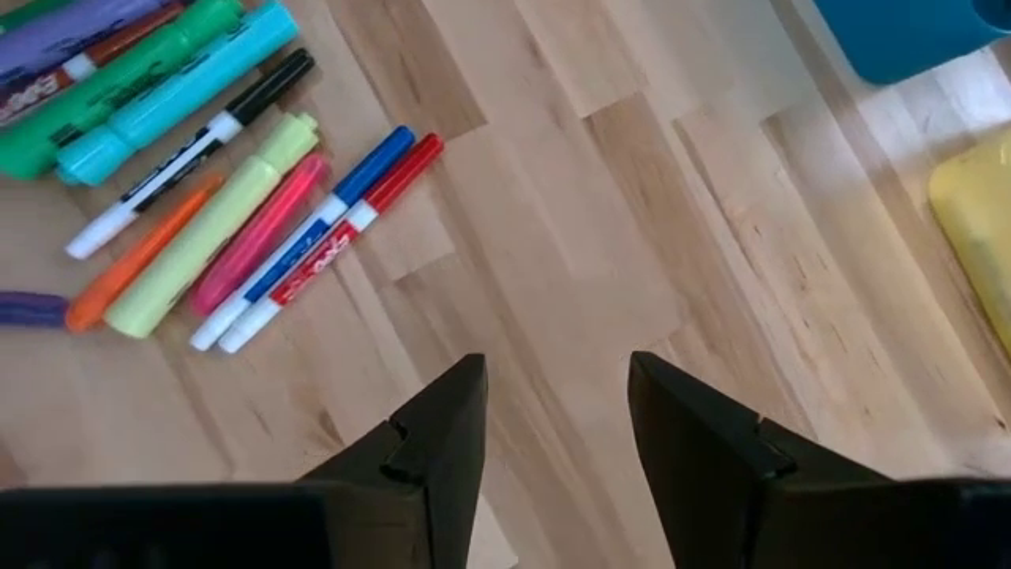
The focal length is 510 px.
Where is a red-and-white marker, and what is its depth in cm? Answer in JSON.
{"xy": [390, 187], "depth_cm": 24.4}
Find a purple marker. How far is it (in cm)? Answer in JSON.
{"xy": [75, 26], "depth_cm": 22.8}
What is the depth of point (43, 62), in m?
0.227
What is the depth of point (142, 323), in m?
0.219
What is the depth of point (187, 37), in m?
0.232
